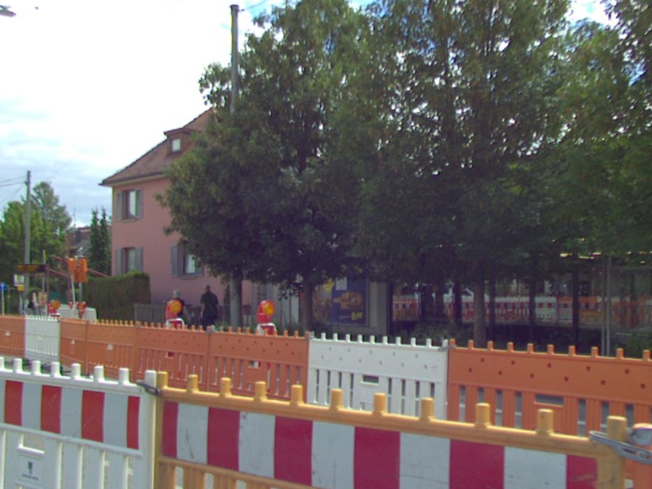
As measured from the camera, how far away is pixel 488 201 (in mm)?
15018

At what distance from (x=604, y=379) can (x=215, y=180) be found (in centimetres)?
1729

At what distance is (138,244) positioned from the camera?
3678 cm

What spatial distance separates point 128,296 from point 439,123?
1879 cm

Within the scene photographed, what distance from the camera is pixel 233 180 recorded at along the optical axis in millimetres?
20103

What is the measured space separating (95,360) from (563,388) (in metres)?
9.34

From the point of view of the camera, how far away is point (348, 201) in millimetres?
20791

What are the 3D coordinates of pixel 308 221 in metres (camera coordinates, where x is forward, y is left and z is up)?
(20.38, 0.50, 0.60)

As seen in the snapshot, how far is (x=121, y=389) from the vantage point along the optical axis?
11596mm

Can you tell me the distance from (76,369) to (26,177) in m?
51.6

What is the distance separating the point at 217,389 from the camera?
9.98 m

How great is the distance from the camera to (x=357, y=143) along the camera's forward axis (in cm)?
1665

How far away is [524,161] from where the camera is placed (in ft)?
58.3

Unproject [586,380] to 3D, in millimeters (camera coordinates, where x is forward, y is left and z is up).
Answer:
(5952, -2098, -1066)

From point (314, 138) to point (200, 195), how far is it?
14.1 ft

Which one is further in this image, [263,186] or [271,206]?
[263,186]

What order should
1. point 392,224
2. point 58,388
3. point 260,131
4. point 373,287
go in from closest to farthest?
1. point 58,388
2. point 392,224
3. point 260,131
4. point 373,287

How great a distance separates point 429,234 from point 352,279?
21.1ft

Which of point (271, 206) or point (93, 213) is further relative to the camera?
point (93, 213)

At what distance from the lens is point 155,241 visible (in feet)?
117

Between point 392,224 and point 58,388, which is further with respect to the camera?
point 392,224

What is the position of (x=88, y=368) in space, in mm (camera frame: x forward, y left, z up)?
(13372, 4348, -2196)

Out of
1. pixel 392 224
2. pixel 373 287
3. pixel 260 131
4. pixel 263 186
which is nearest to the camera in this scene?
pixel 392 224
